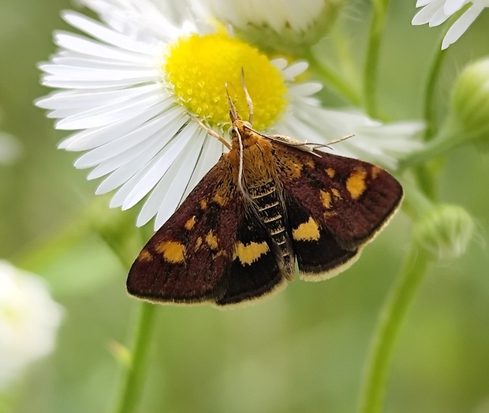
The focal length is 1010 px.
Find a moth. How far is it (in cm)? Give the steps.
Position in the image: (264, 221)
Edges: (127, 280), (390, 174)
Apparent size = sqrt((390 - 127)^2 + (280 - 174)^2) = 284 px
Actual size: about 1.6 cm
Depth = focal length * actual size / apparent size = 1010 * 1.6 / 284 = 5.7 cm
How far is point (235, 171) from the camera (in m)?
0.06
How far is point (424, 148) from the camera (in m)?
0.06
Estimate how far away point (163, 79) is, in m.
0.06
